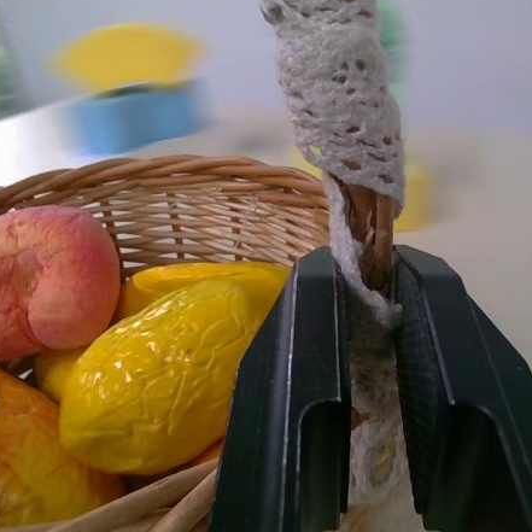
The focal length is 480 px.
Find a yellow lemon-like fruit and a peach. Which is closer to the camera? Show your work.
Yellow lemon-like fruit: pixel (146, 399), depth ≈ 13.8 cm
Peach: pixel (36, 287), depth ≈ 18.0 cm
Comparison: 13.8 < 18.0
Closer: yellow lemon-like fruit
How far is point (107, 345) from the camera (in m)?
0.151
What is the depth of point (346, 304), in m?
0.082
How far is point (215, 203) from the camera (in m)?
0.236
